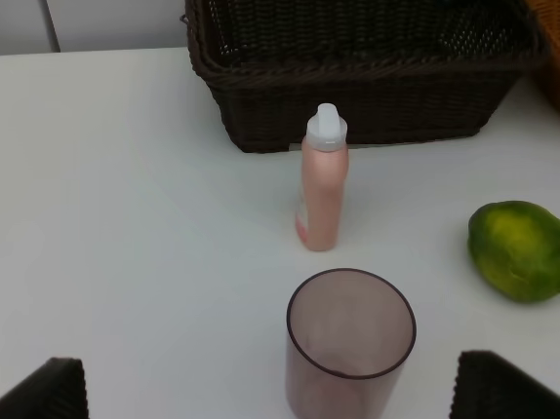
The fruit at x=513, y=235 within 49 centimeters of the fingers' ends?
Yes

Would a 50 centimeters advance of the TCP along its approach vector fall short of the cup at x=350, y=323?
No

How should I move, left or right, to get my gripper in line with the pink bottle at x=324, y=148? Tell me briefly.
I'd say right.

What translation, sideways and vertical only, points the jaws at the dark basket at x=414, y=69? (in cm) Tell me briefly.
About 12 centimeters to the right and 1 centimeter up.

